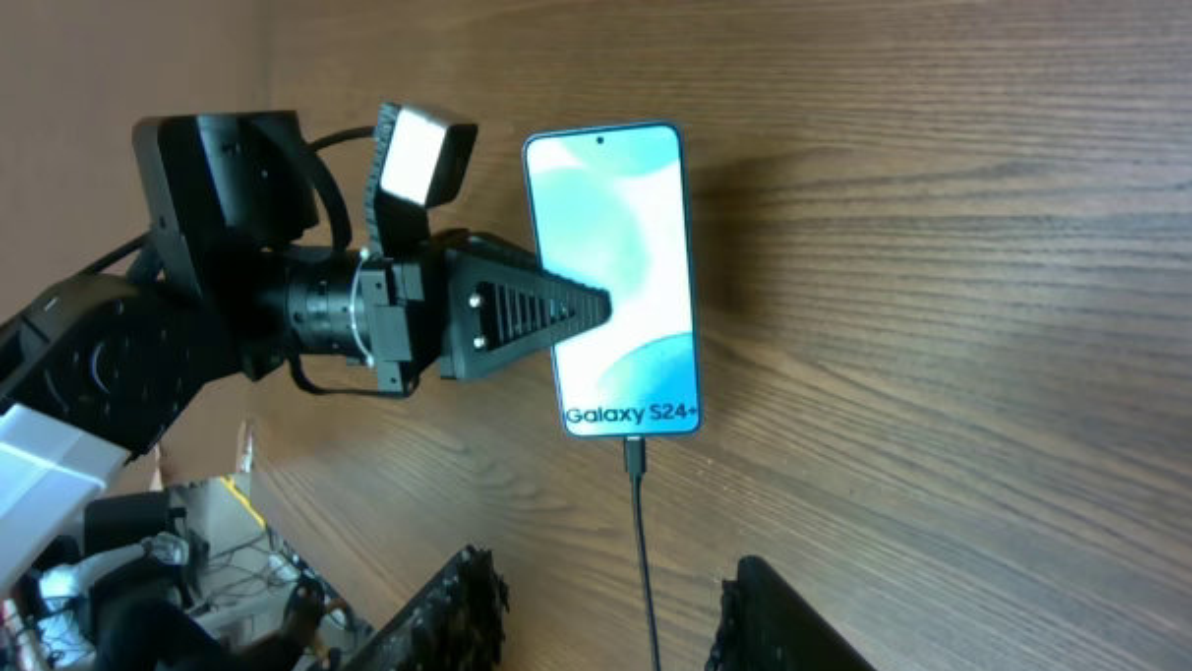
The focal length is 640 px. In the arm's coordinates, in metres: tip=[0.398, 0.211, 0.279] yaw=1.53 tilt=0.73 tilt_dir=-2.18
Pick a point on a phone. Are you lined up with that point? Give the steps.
Phone: pixel (604, 174)
Where the gripper would land, going straight down: (968, 394)
Error right in the image ≈ -0.135 m
Error up in the image ≈ 0.105 m
Image right, in the arm's axes = (cos(yaw), sin(yaw)) = (cos(1.53), sin(1.53)) = (0.041, 0.999)
Image up, in the arm's axes = (-sin(yaw), cos(yaw)) = (-0.999, 0.041)
Move = error right × image right + error up × image up = -0.135 × (0.041, 0.999) + 0.105 × (-0.999, 0.041) = (-0.110, -0.131) m
New position = tip + move = (0.398, 0.211) + (-0.110, -0.131) = (0.288, 0.080) m
Distance to move = √((-0.110)² + (-0.131)²) = 0.171 m
Lined up (within 0.02 m)? 0.171 ≥ 0.02, so no
